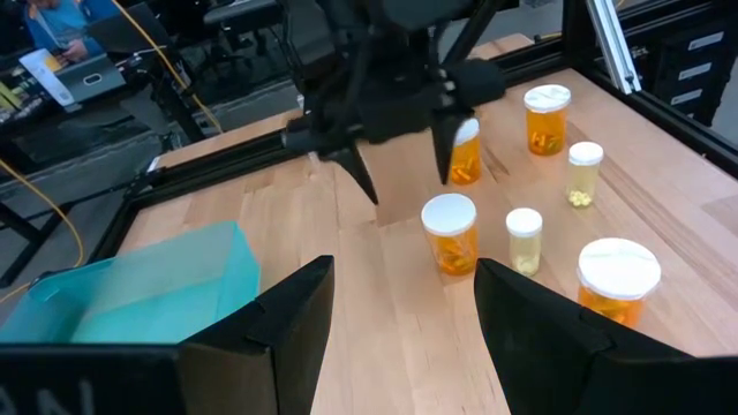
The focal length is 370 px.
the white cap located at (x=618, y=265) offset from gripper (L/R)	5.8 inches right
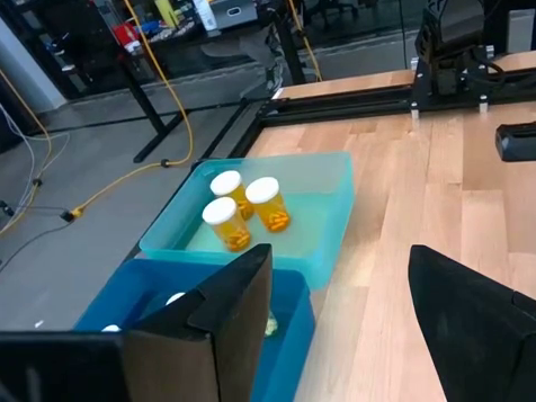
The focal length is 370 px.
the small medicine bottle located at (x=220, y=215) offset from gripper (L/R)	4.9 inches left
